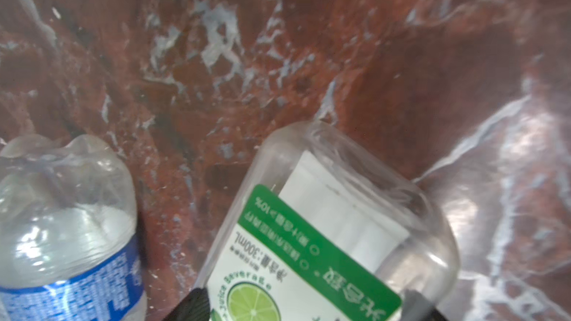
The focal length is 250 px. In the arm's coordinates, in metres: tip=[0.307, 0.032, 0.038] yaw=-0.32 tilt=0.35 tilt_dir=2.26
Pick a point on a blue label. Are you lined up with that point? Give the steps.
Blue label: pixel (51, 319)
Going straight down, the gripper lands at: (298, 300)
Error right in the picture: about -0.107 m
Error up in the picture: about -0.018 m
Picture right, in the arm's axes = (cos(yaw), sin(yaw)) = (cos(-0.32), sin(-0.32)) = (0.949, -0.315)
Picture up, in the arm's axes = (-sin(yaw), cos(yaw)) = (0.315, 0.949)
Move = error right * picture right + error up * picture up = -0.107 * (0.949, -0.315) + (-0.018) * (0.315, 0.949) = (-0.107, 0.017) m
Goal = tip + move = (0.307, 0.032) + (-0.107, 0.017) = (0.200, 0.049) m
Length of the move = sqrt((-0.107)^2 + 0.017^2) = 0.108 m
Lined up (within 0.02 m)? 0.108 >= 0.02, so no
